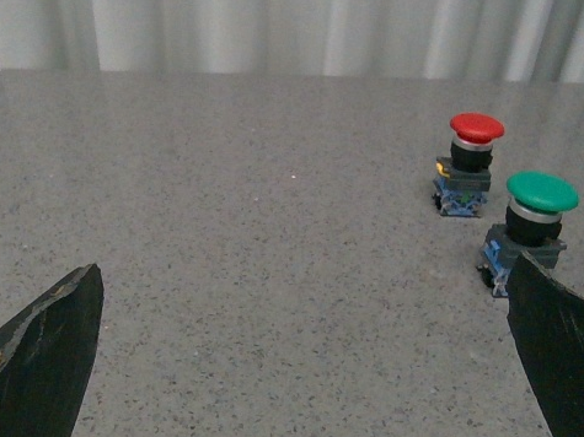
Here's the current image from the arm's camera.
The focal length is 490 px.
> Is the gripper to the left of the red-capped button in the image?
Yes
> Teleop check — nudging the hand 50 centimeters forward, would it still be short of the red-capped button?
No
